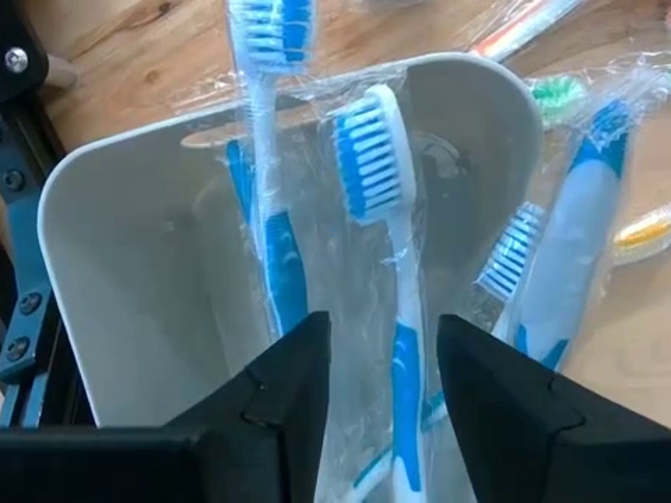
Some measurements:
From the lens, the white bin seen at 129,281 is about 158 mm away.
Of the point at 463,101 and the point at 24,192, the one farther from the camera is the point at 24,192.
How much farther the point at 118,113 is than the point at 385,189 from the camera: 103 mm.
